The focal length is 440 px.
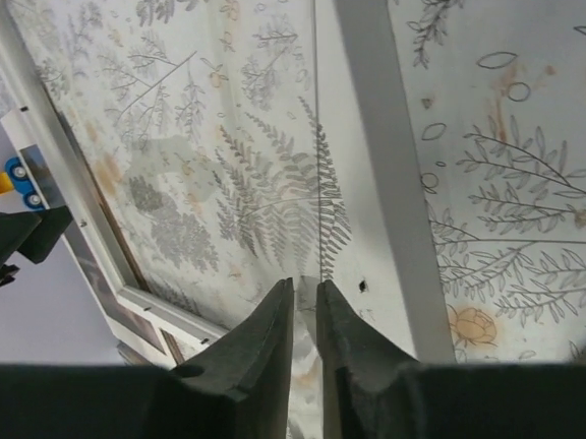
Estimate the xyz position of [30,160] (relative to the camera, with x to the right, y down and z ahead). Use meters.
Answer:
(-0.390, -0.088, 0.664)

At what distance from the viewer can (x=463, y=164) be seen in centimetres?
14.9

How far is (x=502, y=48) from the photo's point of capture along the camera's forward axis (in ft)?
0.408

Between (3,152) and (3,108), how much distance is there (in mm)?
122

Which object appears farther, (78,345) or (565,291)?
(78,345)

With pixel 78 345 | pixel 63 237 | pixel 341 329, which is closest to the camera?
pixel 341 329

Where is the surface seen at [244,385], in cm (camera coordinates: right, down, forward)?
(-0.7, 2.4, 6.3)

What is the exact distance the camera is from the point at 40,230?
497mm

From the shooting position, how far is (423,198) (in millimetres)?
167

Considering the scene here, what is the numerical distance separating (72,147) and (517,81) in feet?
1.508

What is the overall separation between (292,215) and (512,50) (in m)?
0.138

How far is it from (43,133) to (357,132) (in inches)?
16.43

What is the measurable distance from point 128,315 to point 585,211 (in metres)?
0.643

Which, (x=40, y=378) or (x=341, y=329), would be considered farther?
(x=341, y=329)

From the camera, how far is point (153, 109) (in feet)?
0.991

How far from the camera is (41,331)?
81.4 centimetres

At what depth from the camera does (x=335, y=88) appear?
0.147m

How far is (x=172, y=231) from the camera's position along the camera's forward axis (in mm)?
376

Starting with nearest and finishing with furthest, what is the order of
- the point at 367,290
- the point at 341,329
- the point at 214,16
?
the point at 341,329 → the point at 367,290 → the point at 214,16

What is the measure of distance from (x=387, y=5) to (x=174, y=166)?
20.9cm

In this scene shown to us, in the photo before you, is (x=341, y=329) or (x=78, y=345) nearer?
(x=341, y=329)

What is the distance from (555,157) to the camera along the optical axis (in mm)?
126

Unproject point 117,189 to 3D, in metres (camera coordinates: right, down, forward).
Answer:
(-0.171, -0.029, 0.435)
